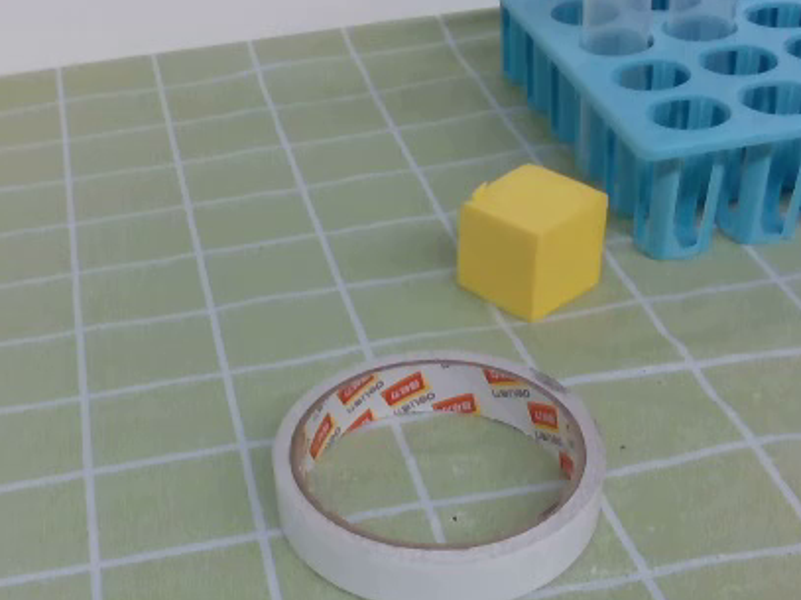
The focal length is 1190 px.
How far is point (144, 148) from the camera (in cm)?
55.5
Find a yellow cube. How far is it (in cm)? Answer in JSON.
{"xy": [532, 227], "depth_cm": 39.9}
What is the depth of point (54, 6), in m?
0.616
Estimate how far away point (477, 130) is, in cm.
53.9
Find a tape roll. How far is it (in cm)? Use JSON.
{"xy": [435, 577], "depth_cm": 31.3}
